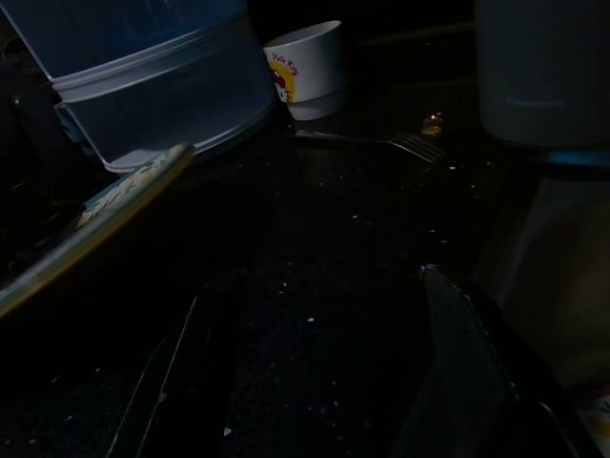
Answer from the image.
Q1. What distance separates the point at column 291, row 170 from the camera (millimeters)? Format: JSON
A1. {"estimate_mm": 341}

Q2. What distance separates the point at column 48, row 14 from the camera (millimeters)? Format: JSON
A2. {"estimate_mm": 409}

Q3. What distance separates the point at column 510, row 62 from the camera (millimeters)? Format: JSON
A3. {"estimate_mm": 251}

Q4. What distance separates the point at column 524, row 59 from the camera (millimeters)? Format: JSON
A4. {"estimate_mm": 243}

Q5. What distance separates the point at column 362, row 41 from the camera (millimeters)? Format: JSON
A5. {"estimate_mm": 436}

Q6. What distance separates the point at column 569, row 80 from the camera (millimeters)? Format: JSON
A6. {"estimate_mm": 236}

